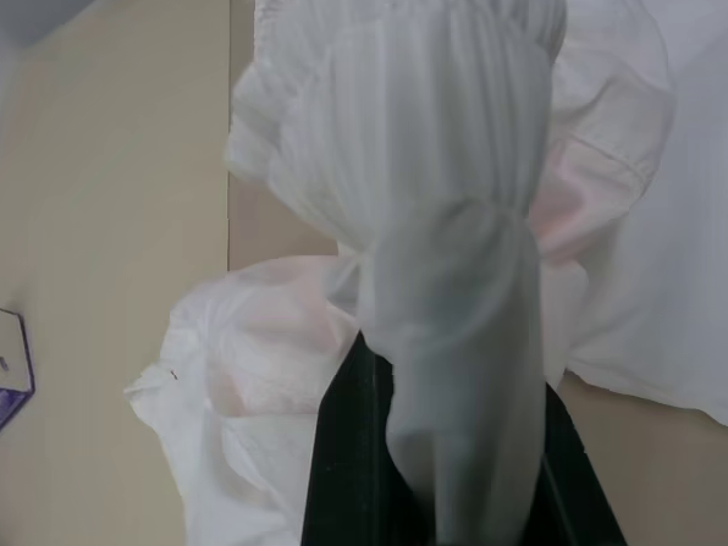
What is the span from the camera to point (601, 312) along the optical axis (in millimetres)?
159

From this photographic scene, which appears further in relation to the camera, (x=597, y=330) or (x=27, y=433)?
(x=27, y=433)

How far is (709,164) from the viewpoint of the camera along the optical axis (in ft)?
0.569

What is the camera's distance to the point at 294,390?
115 mm

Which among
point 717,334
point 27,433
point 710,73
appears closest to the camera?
point 717,334

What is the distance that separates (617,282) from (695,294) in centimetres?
3.0

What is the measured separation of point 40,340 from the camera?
376mm

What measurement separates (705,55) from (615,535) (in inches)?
8.22

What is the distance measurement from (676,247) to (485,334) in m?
0.147

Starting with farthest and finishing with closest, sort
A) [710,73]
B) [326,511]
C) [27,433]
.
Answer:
[27,433] > [710,73] > [326,511]

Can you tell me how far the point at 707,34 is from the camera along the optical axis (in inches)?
7.55

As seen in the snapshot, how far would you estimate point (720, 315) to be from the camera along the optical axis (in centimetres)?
15.5

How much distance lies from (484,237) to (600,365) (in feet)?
0.406

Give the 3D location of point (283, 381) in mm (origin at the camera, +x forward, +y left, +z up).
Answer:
(117, 20, -26)

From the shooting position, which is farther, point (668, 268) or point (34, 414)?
point (34, 414)

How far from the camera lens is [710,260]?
163 millimetres

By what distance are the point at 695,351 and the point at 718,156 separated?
0.074 m

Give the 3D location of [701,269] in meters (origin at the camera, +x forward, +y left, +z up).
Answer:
(0.163, -0.117, 0.001)

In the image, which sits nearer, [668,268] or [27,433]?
[668,268]

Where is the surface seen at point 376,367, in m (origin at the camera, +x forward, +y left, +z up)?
(0.068, -0.002, -0.013)

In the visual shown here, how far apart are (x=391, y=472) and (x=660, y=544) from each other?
0.426 ft

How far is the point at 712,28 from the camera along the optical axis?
0.191 m

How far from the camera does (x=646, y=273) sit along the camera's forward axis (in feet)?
0.514
